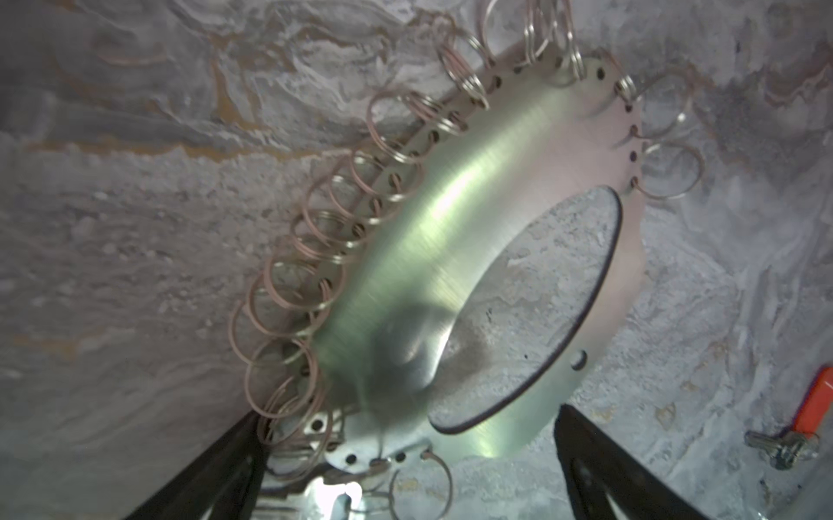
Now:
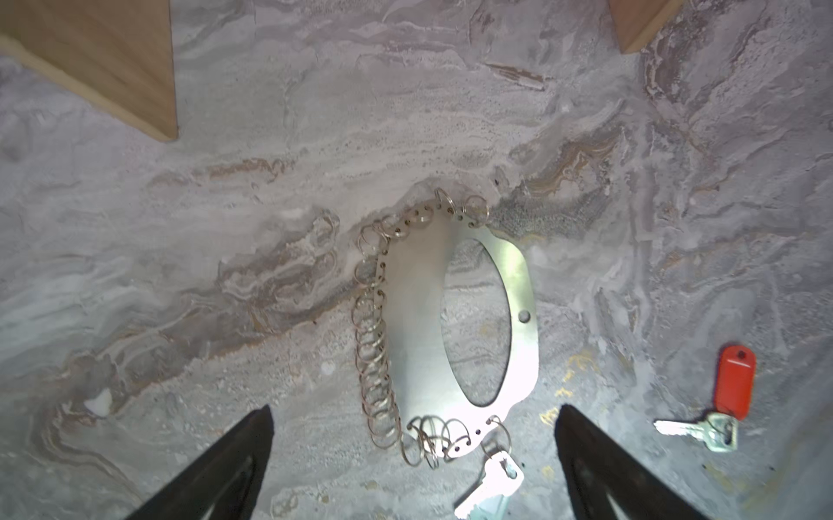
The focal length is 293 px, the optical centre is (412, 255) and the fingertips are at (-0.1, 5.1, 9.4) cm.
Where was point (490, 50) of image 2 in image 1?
out of view
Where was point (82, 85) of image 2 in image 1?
out of view
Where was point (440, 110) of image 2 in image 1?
out of view
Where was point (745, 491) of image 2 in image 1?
[776, 506]
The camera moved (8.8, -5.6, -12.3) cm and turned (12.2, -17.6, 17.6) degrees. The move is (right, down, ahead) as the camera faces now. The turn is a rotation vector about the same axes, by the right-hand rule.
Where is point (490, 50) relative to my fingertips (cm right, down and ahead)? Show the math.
Same point in image 1: out of view, so can't triangulate
Depth ~ 24.1 cm
Right of the camera ~ 6.4 cm
Down from the camera ~ -15.8 cm
Offset = (right, down, depth) - fingertips = (6.4, -15.8, 24.1) - (-0.1, 5.1, 9.4) = (6.5, -20.9, 14.7) cm
Would closing now pinch that exact spot? no
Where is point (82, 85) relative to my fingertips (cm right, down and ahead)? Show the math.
Same point in image 1: out of view, so can't triangulate
Depth ~ 17.7 cm
Right of the camera ~ -20.1 cm
Down from the camera ~ -9.7 cm
Offset = (right, down, depth) - fingertips = (-20.1, -9.7, 17.7) - (-0.1, 5.1, 9.4) = (-20.0, -14.8, 8.3) cm
Would closing now pinch that exact spot? no
